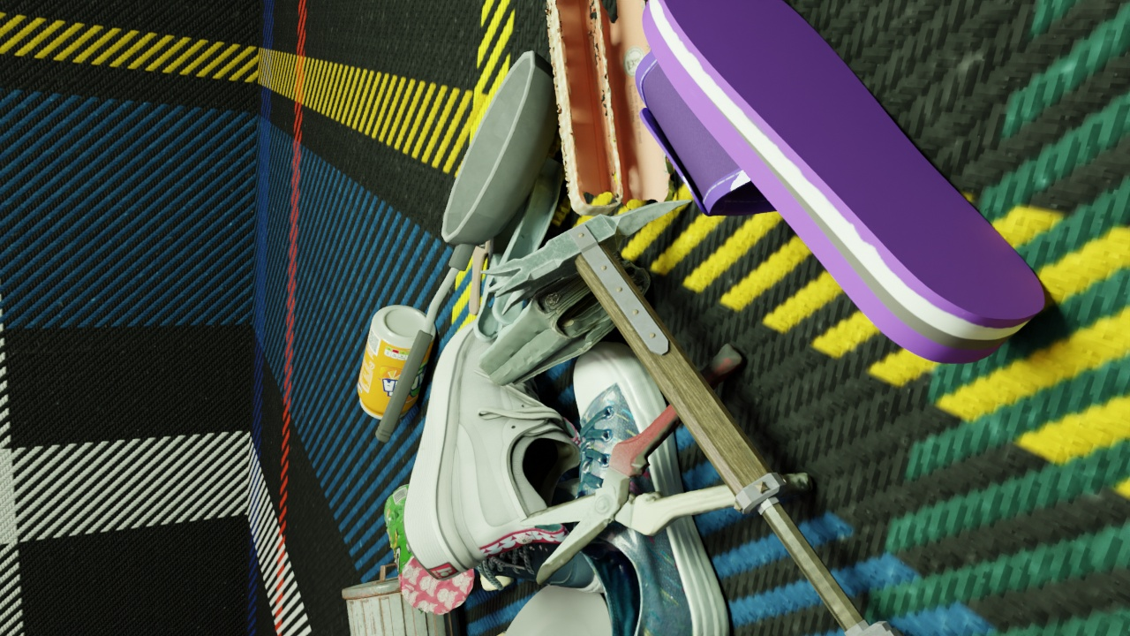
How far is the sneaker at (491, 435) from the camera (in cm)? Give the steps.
Edge pixels: (473, 323), (425, 569)
Real size across the view ≈ 20.7 cm
Apparent size = sqrt((473 - 425)^2 + (569 - 323)^2) = 251 px
Focal length ≈ 810 px
Depth = focal length * real size / apparent size = 810 * 20.7 / 251 = 66.8 cm
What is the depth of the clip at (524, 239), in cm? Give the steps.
Edge pixels: (547, 159), (490, 340)
Real size across the view ≈ 15.9 cm
Apparent size = sqrt((547 - 490)^2 + (340 - 159)^2) = 190 px
Depth = focal length * real size / apparent size = 810 * 15.9 / 190 = 67.8 cm
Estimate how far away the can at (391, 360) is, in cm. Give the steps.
Edge pixels: (404, 305), (378, 419)
Real size across the view ≈ 14.8 cm
Apparent size = sqrt((404 - 378)^2 + (419 - 305)^2) = 117 px
Depth = focal length * real size / apparent size = 810 * 14.8 / 117 = 102.5 cm
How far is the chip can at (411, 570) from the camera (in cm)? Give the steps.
Edge pixels: (384, 504), (461, 605)
Real size across the view ≈ 14.0 cm
Apparent size = sqrt((461 - 384)^2 + (605 - 504)^2) = 127 px
Depth = focal length * real size / apparent size = 810 * 14.0 / 127 = 89.3 cm
